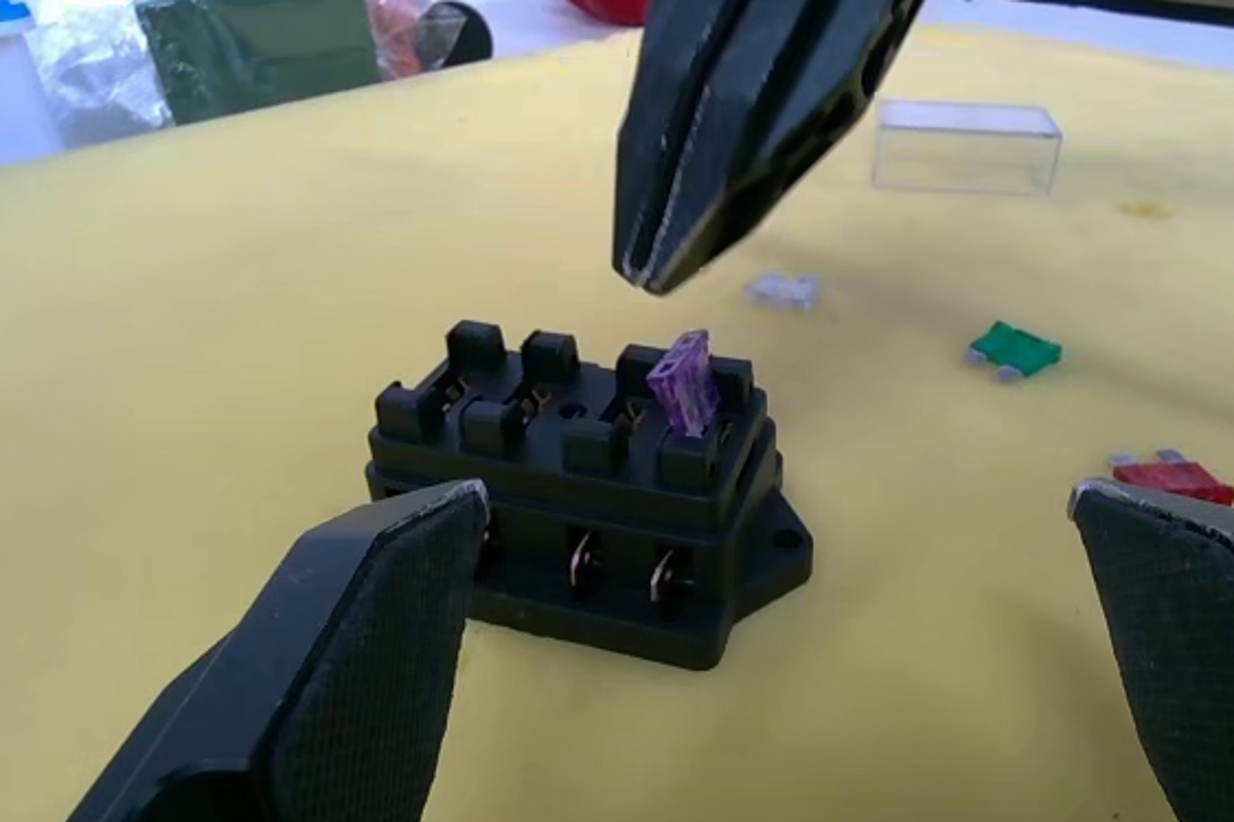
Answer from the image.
Q: Setting something down next to the green fuse @ 1018,349 but not between the green fuse @ 1018,349 and the pale fuse @ 783,290, which side of the green fuse @ 1018,349 should it go, right or left?
A: right
Q: Held up as a printed transparency and seen from its printed side, which side of the green fuse @ 1018,349 would the pale fuse @ 783,290 be on, left or right?
A: left
